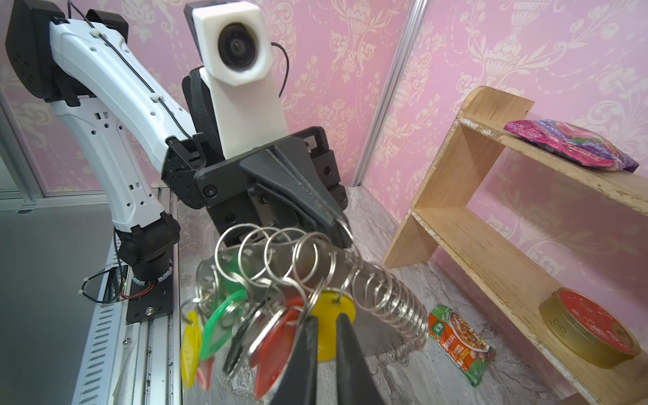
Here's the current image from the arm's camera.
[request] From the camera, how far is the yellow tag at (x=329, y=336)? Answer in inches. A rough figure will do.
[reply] Roughly 4 inches from the viewpoint.
